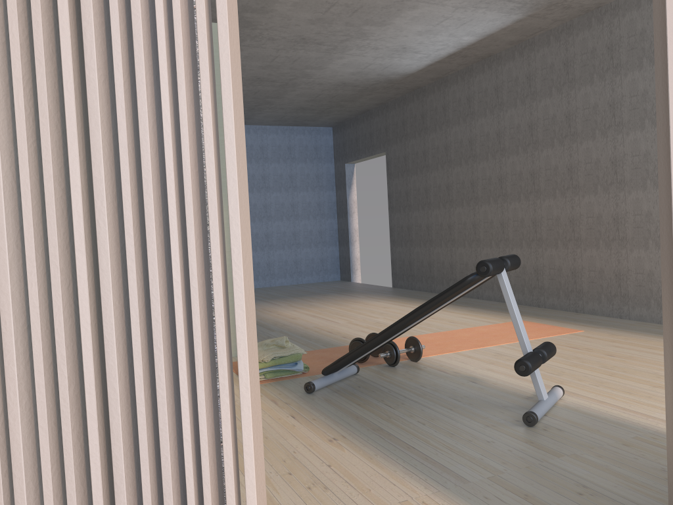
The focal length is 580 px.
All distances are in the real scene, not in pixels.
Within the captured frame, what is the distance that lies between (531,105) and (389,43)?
5.22ft

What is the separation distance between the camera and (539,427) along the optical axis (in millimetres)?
2590

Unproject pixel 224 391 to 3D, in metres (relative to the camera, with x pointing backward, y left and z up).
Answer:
(-0.84, 0.16, -0.20)

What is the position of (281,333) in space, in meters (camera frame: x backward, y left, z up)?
(-5.38, 0.51, -0.74)

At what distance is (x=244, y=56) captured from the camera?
6.03 m

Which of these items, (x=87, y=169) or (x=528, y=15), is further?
(x=528, y=15)

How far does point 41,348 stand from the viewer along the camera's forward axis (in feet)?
2.41

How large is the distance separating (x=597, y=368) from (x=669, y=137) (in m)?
2.65

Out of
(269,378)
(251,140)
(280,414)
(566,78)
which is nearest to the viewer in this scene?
(280,414)

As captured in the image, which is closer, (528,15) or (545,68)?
(528,15)

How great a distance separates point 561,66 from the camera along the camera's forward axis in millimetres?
5603

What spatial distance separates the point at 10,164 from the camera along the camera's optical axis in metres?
0.73

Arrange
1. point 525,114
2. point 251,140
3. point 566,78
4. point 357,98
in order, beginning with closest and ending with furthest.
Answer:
point 566,78 → point 525,114 → point 357,98 → point 251,140

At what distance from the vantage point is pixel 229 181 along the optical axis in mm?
838

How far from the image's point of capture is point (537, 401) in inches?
117

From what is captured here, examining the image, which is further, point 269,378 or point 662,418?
point 269,378

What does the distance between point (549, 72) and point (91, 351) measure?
586cm

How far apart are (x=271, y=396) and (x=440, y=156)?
500 centimetres

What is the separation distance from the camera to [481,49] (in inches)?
246

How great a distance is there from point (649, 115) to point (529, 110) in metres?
1.40

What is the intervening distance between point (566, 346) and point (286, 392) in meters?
2.11

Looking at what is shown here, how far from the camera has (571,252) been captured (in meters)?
5.64

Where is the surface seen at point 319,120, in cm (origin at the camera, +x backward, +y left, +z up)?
(-980, 29, 221)
